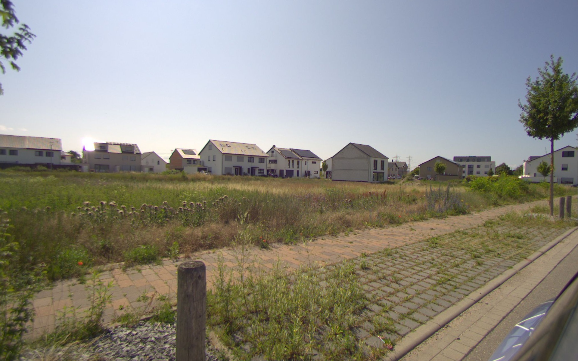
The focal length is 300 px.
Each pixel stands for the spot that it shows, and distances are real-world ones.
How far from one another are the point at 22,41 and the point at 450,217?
11.2 metres

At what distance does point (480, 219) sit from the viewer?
33.0 feet

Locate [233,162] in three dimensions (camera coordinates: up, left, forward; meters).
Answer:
(3.50, 13.00, 75.61)

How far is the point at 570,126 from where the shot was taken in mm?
11614

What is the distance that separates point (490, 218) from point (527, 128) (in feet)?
18.5

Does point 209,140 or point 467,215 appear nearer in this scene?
point 467,215

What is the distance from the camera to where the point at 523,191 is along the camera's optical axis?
18.3 meters

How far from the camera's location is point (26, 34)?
1731mm

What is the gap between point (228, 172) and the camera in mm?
73342

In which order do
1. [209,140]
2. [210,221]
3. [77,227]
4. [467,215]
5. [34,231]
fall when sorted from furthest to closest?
[209,140] → [467,215] → [210,221] → [77,227] → [34,231]

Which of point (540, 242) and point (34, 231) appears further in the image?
point (540, 242)

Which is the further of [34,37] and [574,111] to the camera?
[574,111]

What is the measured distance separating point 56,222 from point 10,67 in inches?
150

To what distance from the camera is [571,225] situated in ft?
31.8

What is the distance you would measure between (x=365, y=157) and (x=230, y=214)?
6824 cm

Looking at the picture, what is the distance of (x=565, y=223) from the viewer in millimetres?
9867

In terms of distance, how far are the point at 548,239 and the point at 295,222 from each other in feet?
21.0

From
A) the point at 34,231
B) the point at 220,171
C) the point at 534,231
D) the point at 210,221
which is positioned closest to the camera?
the point at 34,231

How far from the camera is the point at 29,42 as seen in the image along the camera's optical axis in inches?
69.0

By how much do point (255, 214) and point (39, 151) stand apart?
94.5 m

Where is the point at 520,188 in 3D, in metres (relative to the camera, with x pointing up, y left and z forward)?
(-0.76, -15.89, 20.21)

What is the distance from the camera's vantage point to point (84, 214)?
5667 mm

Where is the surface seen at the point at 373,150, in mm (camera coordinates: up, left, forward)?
(6484, -22498, 76136)
